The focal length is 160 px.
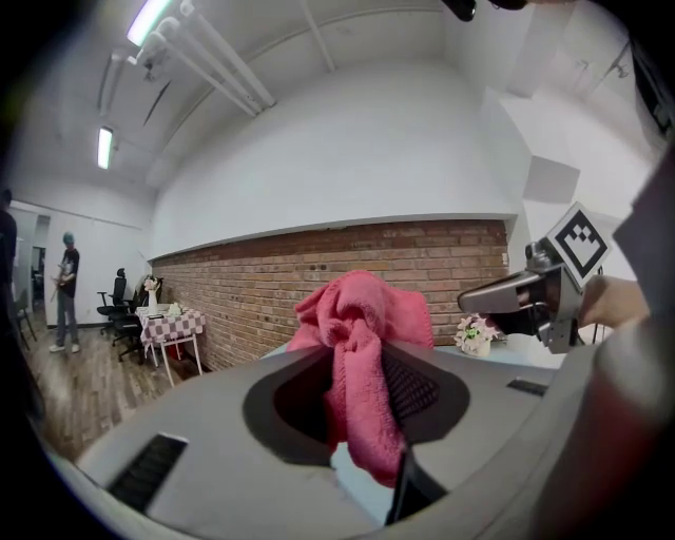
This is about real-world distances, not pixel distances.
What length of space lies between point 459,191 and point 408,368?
84.0 cm

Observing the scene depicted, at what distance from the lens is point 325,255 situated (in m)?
0.921

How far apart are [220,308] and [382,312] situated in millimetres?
1582

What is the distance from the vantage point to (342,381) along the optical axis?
9.3 centimetres

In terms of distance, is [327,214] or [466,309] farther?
[327,214]

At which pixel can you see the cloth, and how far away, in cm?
[363,315], 10.6 cm

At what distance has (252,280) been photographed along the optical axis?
107.2 centimetres

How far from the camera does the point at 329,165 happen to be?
0.804 m

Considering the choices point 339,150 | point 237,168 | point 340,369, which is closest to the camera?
point 340,369

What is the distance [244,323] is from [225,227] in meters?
0.757

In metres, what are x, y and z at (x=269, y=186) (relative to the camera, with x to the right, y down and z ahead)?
(-0.499, -0.529, 0.922)

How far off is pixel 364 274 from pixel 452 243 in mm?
827

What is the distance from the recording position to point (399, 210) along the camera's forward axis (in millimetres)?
689

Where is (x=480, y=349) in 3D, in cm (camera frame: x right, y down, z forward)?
(58.7, 36.3, 52.0)

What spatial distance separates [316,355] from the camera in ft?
0.297

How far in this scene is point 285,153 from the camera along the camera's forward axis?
0.909 metres

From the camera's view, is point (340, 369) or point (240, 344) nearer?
point (340, 369)

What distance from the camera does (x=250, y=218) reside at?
3.115ft
